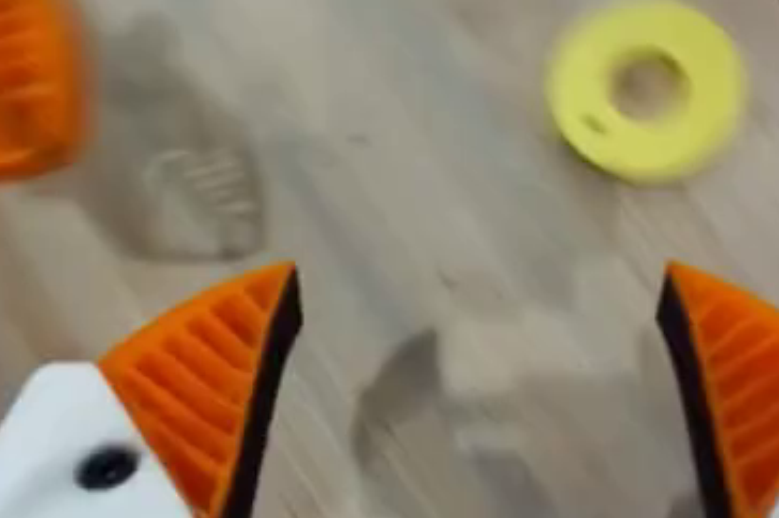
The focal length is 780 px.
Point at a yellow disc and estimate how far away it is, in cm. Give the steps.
Pixel: (651, 148)
Edge pixels: (560, 45), (732, 131)
Span in pixels = √((732 − 560)² + (131 − 45)²) = 192 px
Actual span ≈ 9.0 cm
Distance from the camera = focal length × actual span / span in pixels = 780 × 9.0 / 192 = 36.6 cm
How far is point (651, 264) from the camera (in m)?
0.375
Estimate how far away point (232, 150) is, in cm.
39.6
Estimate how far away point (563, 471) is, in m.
0.367
